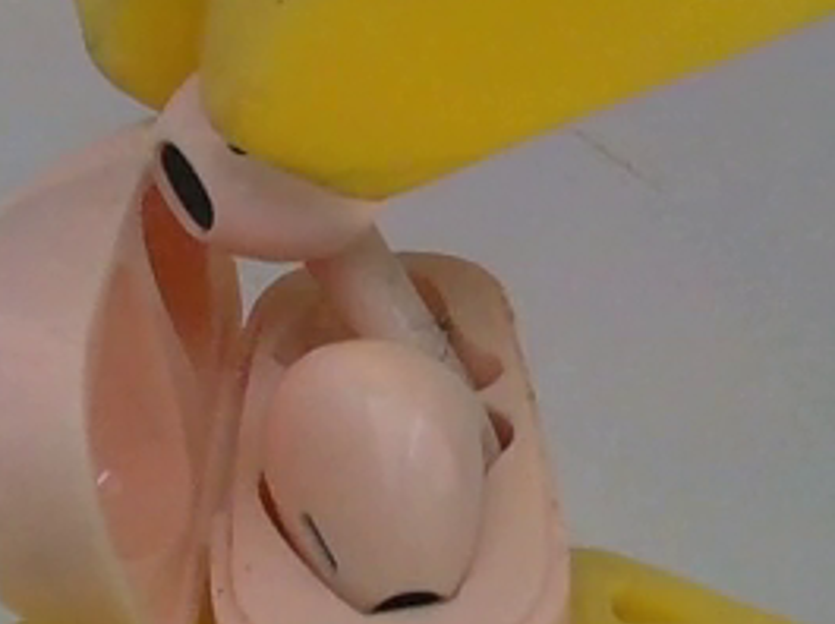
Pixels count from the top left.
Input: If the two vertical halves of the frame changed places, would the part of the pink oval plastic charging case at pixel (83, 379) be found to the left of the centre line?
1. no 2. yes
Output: 1.
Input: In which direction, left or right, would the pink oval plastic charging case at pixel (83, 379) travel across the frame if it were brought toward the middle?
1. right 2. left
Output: 1.
